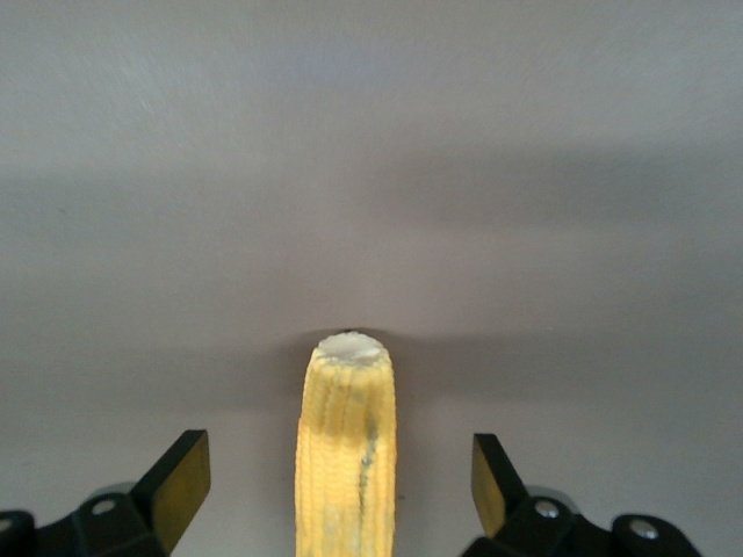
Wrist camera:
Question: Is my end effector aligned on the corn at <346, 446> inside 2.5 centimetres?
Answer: yes

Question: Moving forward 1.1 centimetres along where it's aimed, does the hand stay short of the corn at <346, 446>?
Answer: yes

